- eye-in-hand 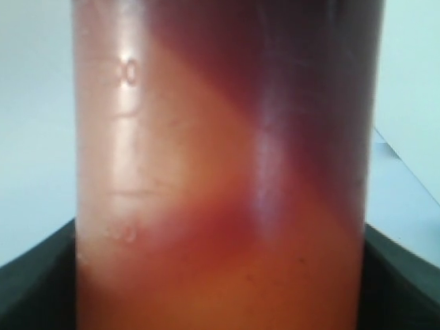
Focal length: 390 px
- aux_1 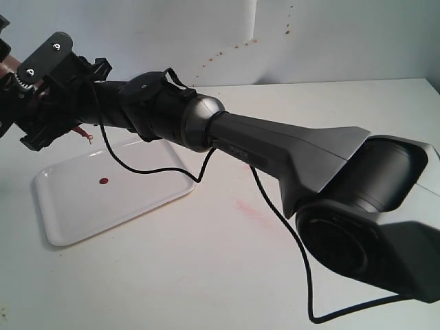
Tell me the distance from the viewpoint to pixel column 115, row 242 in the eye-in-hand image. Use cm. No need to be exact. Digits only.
8
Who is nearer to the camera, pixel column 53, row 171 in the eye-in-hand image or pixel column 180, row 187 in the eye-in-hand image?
pixel column 180, row 187 in the eye-in-hand image
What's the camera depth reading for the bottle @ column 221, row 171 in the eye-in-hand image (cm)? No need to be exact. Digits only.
7
